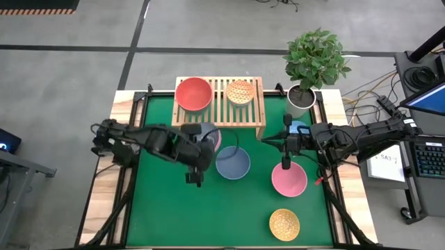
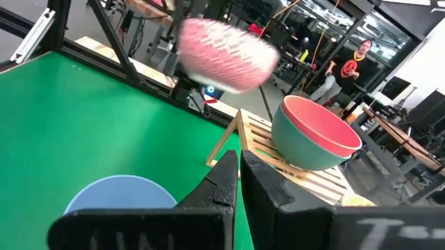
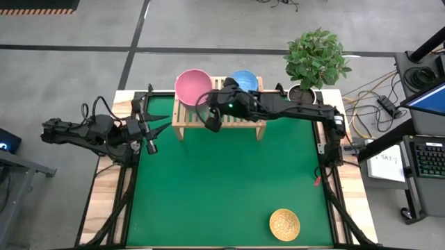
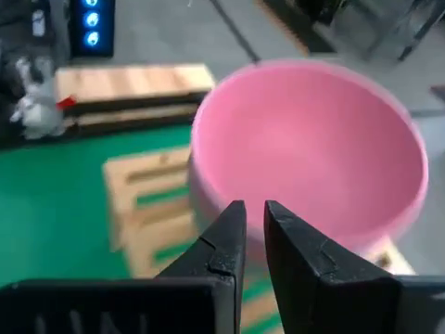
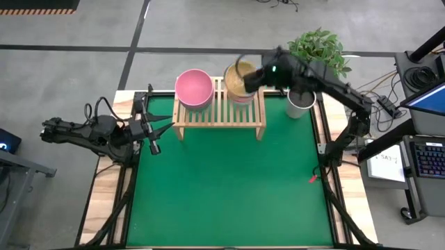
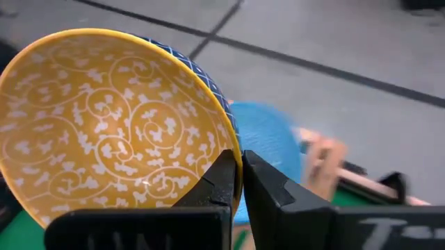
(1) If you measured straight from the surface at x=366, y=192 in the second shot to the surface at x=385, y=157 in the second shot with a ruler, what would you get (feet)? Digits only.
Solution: 1.8
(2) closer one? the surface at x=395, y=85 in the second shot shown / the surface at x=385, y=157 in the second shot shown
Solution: surface at x=385, y=157 in the second shot shown
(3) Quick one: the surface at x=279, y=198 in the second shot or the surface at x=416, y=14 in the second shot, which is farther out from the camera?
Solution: surface at x=416, y=14 in the second shot
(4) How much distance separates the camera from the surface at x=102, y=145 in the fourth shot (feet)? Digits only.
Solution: 1.6
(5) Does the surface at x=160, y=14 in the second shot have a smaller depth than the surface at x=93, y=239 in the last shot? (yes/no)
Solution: no
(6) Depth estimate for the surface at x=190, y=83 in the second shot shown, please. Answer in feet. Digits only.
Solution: 2.3
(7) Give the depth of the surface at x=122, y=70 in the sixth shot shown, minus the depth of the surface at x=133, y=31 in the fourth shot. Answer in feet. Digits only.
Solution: -6.9
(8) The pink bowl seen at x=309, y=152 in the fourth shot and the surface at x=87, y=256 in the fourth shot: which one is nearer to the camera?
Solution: pink bowl seen at x=309, y=152 in the fourth shot
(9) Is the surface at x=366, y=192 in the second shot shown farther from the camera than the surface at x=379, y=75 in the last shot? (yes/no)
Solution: yes
